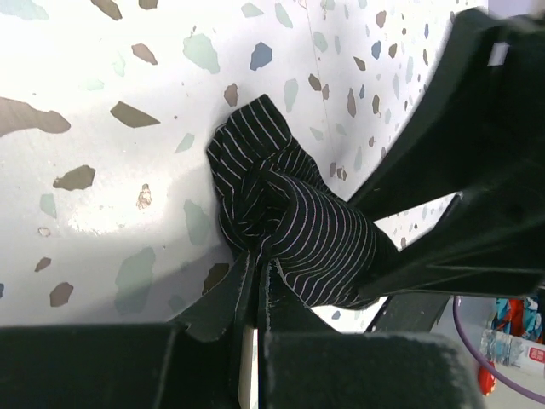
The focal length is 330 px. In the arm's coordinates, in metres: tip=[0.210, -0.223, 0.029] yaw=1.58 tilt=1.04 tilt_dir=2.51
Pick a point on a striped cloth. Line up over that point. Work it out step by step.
Striped cloth: at (271, 164)
Going straight down, the gripper lands at: (226, 253)
Error right in the image ≈ 0.012 m
Error up in the image ≈ 0.044 m
Image right, in the arm's axes = (cos(yaw), sin(yaw)) = (cos(1.58), sin(1.58)) = (-0.009, 1.000)
Image up, in the arm's axes = (-sin(yaw), cos(yaw)) = (-1.000, -0.009)
Move = error right * image right + error up * image up = 0.012 * (-0.009, 1.000) + 0.044 * (-1.000, -0.009) = (-0.044, 0.012) m
New position = tip + move = (0.210, -0.223) + (-0.044, 0.012) = (0.166, -0.211) m
Length of the move = sqrt((-0.044)^2 + 0.012^2) = 0.046 m
Lined up before moving (within 0.02 m)? 0.046 >= 0.02, so no
